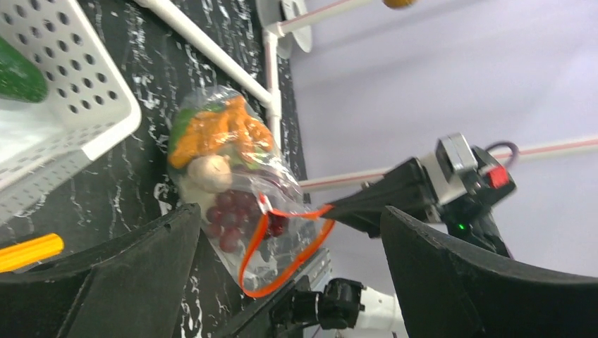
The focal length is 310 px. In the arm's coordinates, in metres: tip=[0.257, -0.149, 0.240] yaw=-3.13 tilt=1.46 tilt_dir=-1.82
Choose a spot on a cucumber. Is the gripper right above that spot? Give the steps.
Cucumber: pixel (23, 86)
Where the gripper would land: (24, 240)
Error right in the picture ≈ -0.046 m
Error up in the picture ≈ 0.102 m
Picture right, in the arm's axes = (cos(yaw), sin(yaw)) = (cos(-3.13), sin(-3.13)) = (-1.000, -0.012)
Picture up, in the arm's axes = (-sin(yaw), cos(yaw)) = (0.012, -1.000)
Move = error right * picture right + error up * picture up = -0.046 * (-1.000, -0.012) + 0.102 * (0.012, -1.000) = (0.047, -0.101) m
Goal = tip + move = (0.257, -0.149) + (0.047, -0.101) = (0.304, -0.250) m
Distance to move = sqrt(0.047^2 + (-0.101)^2) = 0.111 m
Lined up (within 0.02 m)? 0.111 >= 0.02, so no
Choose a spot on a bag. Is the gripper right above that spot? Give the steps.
Bag: pixel (231, 175)
Where the gripper would land: (24, 240)
Error right in the picture ≈ 0.134 m
Error up in the picture ≈ 0.090 m
Picture right, in the arm's axes = (cos(yaw), sin(yaw)) = (cos(-3.13), sin(-3.13)) = (-1.000, -0.012)
Picture up, in the arm's axes = (-sin(yaw), cos(yaw)) = (0.012, -1.000)
Move = error right * picture right + error up * picture up = 0.134 * (-1.000, -0.012) + 0.090 * (0.012, -1.000) = (-0.133, -0.092) m
Goal = tip + move = (0.257, -0.149) + (-0.133, -0.092) = (0.124, -0.241) m
Distance to move = sqrt((-0.133)^2 + (-0.092)^2) = 0.162 m
Lined up (within 0.02 m)? 0.162 >= 0.02, so no
